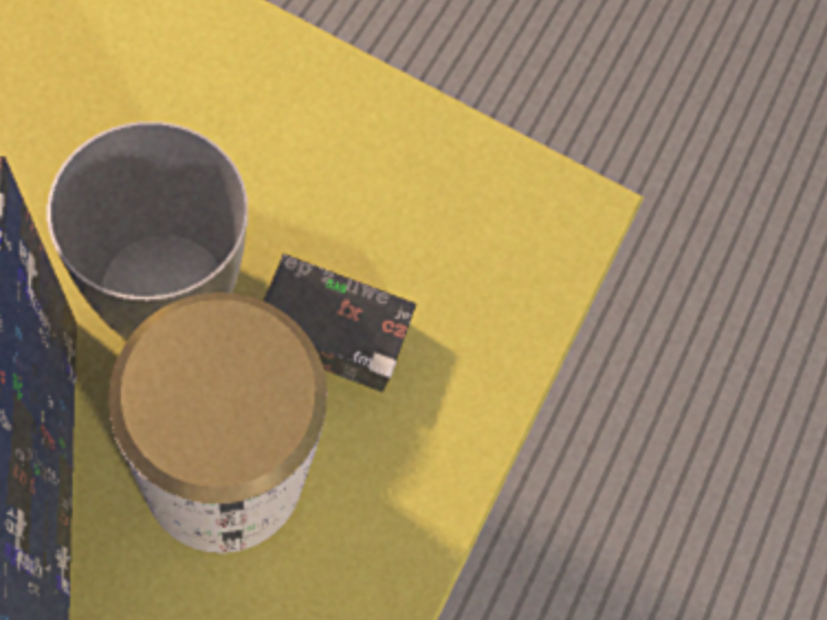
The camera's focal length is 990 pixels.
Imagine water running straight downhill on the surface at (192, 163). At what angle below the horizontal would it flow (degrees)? 87
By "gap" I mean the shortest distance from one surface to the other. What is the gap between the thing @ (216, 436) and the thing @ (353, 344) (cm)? 2.3
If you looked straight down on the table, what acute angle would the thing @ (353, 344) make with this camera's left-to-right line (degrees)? 18
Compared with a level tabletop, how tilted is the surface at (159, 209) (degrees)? 81
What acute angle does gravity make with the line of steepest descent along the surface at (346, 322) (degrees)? 90
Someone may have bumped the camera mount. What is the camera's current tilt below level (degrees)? 67
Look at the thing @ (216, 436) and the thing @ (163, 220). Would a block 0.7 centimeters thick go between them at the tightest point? yes
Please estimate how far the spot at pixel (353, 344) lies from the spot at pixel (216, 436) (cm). 12.7
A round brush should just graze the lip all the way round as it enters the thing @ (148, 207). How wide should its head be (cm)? 6.9
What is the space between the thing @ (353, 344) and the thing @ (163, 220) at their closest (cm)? 1.3
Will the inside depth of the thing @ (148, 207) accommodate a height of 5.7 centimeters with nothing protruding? yes
